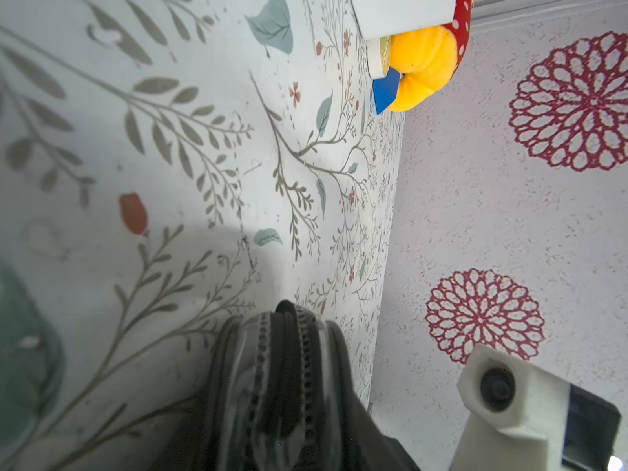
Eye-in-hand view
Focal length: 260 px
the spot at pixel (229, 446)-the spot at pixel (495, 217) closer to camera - the spot at pixel (229, 446)
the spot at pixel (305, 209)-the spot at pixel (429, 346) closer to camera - the spot at pixel (305, 209)
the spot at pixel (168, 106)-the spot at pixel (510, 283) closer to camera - the spot at pixel (168, 106)
